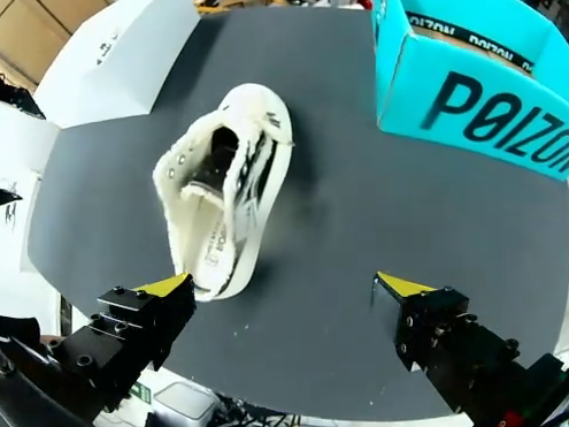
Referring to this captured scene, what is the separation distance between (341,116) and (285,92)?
0.09 m

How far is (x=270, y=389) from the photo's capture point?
23.7 centimetres

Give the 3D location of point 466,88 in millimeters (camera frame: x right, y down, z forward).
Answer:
(176, -116, 161)

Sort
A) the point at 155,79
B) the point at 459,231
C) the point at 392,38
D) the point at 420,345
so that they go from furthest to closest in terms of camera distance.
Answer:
the point at 155,79, the point at 459,231, the point at 392,38, the point at 420,345

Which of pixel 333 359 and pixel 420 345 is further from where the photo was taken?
pixel 333 359

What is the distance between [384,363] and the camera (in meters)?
0.23

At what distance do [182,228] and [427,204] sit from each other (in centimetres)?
27.8

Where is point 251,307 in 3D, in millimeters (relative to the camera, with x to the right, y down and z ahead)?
(-38, 109, 263)

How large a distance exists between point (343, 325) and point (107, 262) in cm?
35.2

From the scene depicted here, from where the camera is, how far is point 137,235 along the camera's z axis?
0.31 meters

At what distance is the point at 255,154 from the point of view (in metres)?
0.23

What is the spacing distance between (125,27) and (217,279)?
61.6cm

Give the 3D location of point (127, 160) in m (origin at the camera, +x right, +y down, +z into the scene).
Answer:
(-0.266, -0.084, 0.342)

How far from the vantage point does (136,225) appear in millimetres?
311

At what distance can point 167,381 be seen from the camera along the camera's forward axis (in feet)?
3.04

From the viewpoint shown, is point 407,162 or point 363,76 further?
point 363,76

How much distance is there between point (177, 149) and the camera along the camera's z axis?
213 mm

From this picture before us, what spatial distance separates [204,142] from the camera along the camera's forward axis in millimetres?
239

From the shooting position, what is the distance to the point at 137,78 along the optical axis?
0.993 ft

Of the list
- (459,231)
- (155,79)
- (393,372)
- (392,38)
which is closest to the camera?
(392,38)

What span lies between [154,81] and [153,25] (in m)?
0.11

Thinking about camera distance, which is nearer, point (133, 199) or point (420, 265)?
point (420, 265)

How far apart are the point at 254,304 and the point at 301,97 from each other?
276mm
